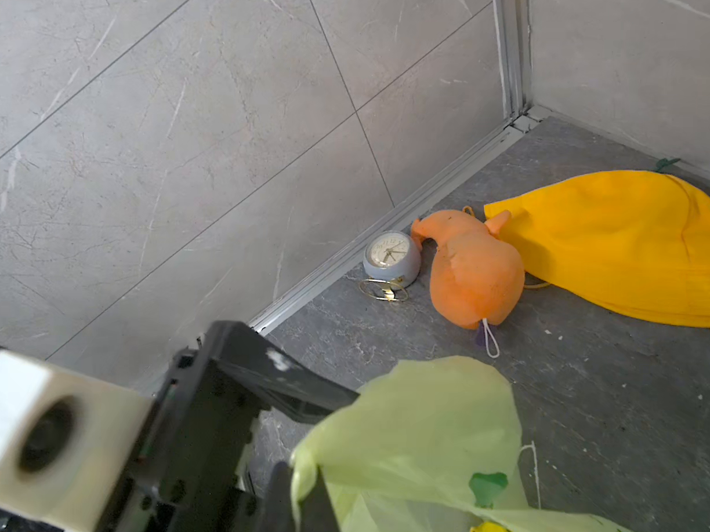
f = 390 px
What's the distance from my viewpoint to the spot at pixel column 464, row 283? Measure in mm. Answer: It's 494 mm away.
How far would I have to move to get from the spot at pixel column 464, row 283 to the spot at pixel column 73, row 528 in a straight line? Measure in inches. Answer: approx 17.6 in
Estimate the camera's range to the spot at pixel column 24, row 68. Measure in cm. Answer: Looks like 37.1 cm.
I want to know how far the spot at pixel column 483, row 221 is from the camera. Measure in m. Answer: Approximately 0.631 m.
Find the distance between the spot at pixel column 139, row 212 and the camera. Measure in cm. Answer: Around 52.0 cm.
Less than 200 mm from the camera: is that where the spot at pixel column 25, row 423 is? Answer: yes
